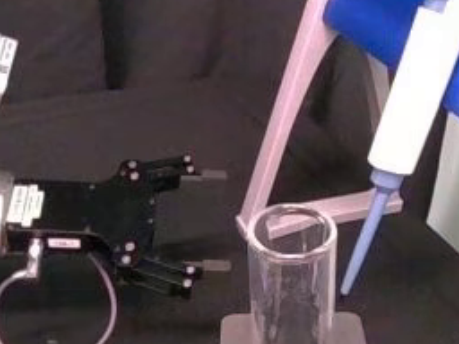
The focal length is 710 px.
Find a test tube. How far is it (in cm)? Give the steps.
Pixel: (293, 240)
Endpoints: (255, 342), (332, 342)
Size in the image = 332 - 255 = 77 px
Physical size ~ 1.5 cm
Depth = focal length * physical size / size in the image = 710 * 1.5 / 77 = 13.8 cm
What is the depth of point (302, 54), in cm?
57.6
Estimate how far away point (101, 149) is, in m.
0.788
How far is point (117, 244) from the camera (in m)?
0.463
